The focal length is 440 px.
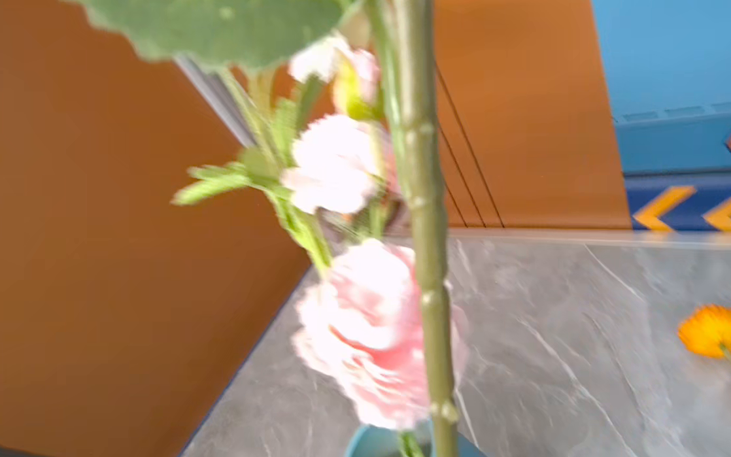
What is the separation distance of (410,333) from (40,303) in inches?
26.16

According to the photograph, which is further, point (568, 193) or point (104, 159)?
point (104, 159)

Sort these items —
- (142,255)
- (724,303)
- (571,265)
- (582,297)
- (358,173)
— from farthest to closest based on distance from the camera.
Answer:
(142,255) → (571,265) → (582,297) → (724,303) → (358,173)

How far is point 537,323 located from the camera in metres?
0.523

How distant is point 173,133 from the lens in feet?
2.582

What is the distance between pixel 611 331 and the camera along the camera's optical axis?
46.2 cm

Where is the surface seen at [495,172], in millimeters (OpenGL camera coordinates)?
(195, 78, -630)

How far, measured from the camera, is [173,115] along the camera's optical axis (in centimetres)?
78.7

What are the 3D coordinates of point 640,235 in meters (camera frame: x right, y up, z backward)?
(0.369, -0.008, -0.532)

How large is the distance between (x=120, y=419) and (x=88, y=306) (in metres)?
0.170

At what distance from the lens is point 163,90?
2.548 feet

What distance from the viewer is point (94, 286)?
71.6 centimetres

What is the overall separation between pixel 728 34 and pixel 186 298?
2.675 feet

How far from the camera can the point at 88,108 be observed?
708 mm

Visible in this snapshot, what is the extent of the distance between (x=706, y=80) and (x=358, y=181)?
0.393 m

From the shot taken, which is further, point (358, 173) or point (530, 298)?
point (530, 298)

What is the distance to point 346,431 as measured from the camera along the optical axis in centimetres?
57.9

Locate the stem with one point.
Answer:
(423, 202)
